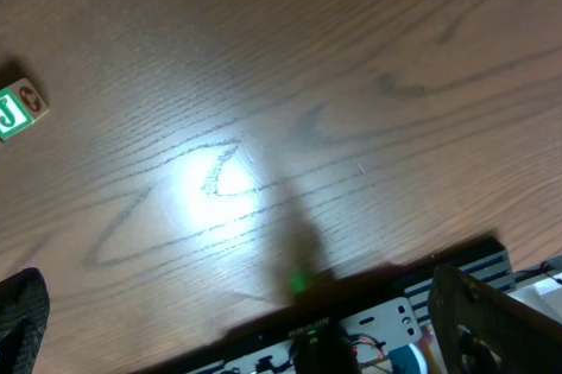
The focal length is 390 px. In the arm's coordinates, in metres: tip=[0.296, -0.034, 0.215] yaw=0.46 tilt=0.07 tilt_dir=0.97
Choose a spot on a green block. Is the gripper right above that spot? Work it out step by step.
Green block: pixel (2, 111)
Where the gripper would land: (214, 92)
Gap right in the picture ~ -0.152 m
Gap up in the picture ~ -0.006 m
Picture right, in the arm's axes = (cos(yaw), sin(yaw)) = (cos(0.46), sin(0.46)) = (0.896, 0.444)
Picture up, in the arm's axes = (-sin(yaw), cos(yaw)) = (-0.444, 0.896)
Move = gap right * picture right + gap up * picture up = -0.152 * (0.896, 0.444) + (-0.006) * (-0.444, 0.896) = (-0.134, -0.073) m
Goal = tip + move = (0.296, -0.034) + (-0.134, -0.073) = (0.162, -0.107) m
Length of the move = sqrt((-0.134)**2 + (-0.073)**2) = 0.153 m
Lined up (within 0.02 m)? 0.153 >= 0.02, so no
